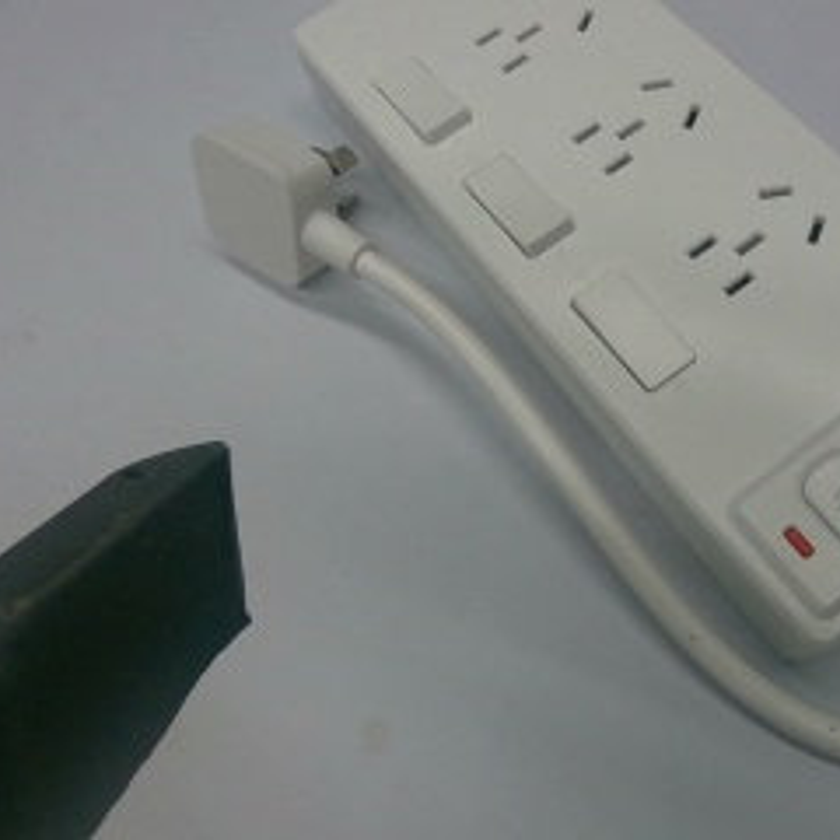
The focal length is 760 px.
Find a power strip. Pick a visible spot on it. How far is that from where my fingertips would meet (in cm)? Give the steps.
Where the fingertips would meet: pixel (594, 463), depth: about 11.2 cm
Power strip: pixel (705, 264), depth: about 17.6 cm
Forward = object depth - fingertip depth = 17.6 - 11.2 = 6.4 cm
Right of the fingertips: about 3.1 cm
Down from the fingertips: about -4.2 cm
Distance = sqrt(forward^2 + right^2 + down^2) = sqrt(6.4^2 + 3.1^2 + (-4.2)^2) = 8.3 cm
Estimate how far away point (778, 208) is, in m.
0.179
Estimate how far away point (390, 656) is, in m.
0.175
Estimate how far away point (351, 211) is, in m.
0.222
